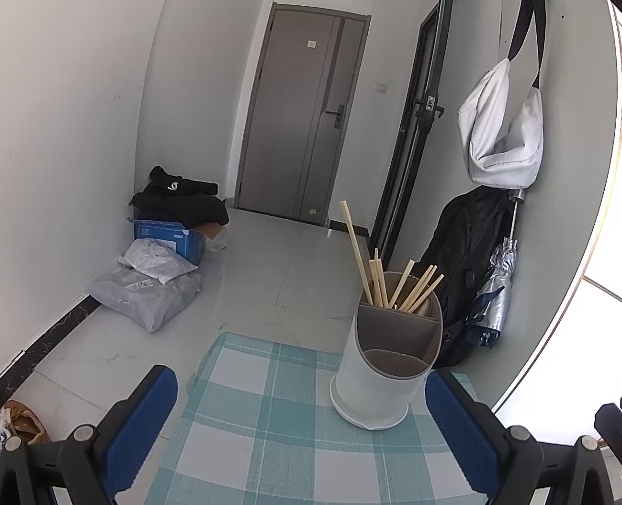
is there a checked teal tablecloth here
Yes or no?
Answer: yes
Is there a grey door in this image? Yes or no?
Answer: yes
Is the point at [250, 328] more remote from the camera than the point at [505, 286]? Yes or no?
Answer: yes
Check whether the camera can see a blue box. Yes or no?
Answer: yes
distance from camera to the point at [142, 86]?
Answer: 94.8 cm
Can the camera see the white utensil holder right now? Yes or no?
Answer: yes
